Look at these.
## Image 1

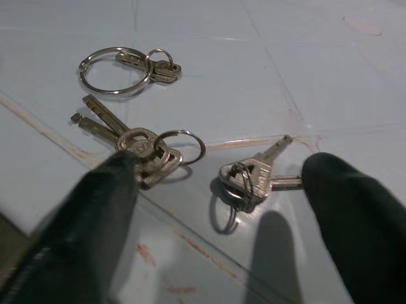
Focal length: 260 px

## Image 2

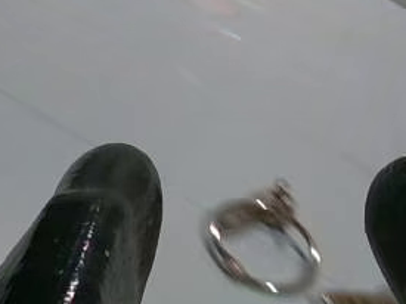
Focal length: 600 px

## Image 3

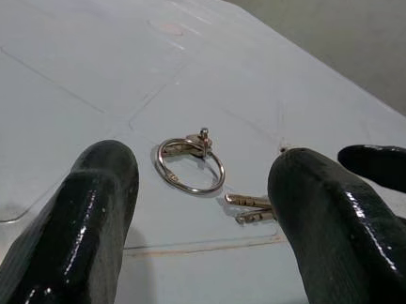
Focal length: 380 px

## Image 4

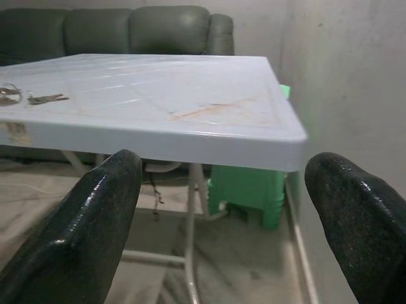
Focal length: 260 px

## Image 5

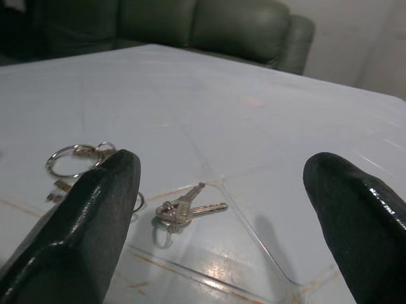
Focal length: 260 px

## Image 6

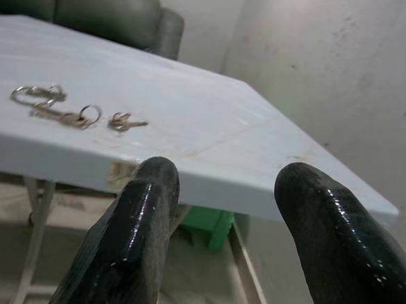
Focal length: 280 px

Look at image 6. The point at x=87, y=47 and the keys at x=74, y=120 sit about 51 centimeters from each other.
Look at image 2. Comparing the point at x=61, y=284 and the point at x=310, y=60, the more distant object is the point at x=310, y=60.
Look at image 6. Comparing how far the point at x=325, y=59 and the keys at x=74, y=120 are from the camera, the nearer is the keys at x=74, y=120.
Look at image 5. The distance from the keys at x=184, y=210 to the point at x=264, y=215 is 6 centimeters.
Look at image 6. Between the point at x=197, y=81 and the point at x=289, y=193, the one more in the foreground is the point at x=289, y=193.
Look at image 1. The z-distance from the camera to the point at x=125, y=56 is 16 centimeters.
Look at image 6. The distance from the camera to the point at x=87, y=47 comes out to 73 centimeters.
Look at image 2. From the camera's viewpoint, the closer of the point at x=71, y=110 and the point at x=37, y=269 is the point at x=37, y=269.
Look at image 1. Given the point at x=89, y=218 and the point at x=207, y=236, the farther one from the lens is the point at x=207, y=236.
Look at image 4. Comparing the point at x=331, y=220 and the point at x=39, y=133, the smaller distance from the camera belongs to the point at x=331, y=220.
